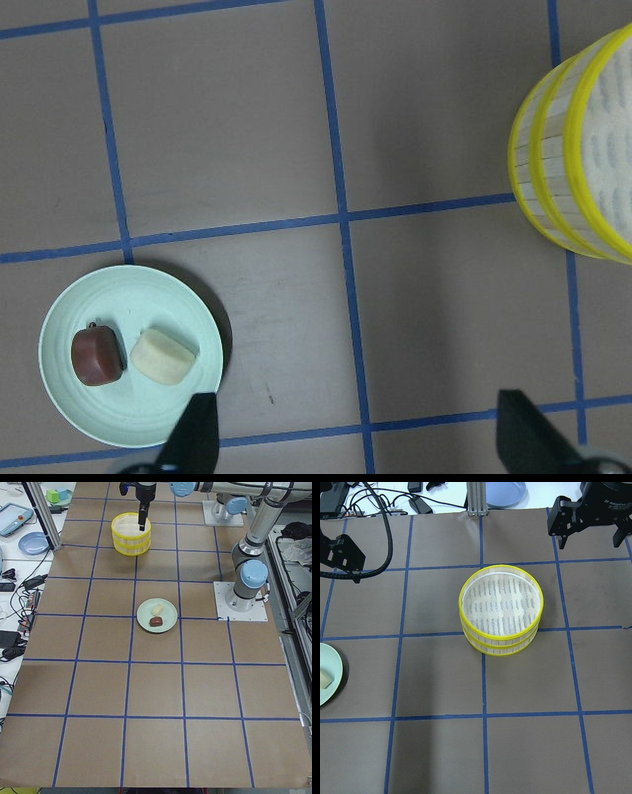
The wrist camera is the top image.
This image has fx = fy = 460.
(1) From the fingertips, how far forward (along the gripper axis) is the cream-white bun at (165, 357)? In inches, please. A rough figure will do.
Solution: 12 inches
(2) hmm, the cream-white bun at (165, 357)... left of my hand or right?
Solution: Left
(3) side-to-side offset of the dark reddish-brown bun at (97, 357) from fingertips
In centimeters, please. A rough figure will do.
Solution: Left: 24 centimeters
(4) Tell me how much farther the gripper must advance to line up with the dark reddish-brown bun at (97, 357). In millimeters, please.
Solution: 307 millimeters
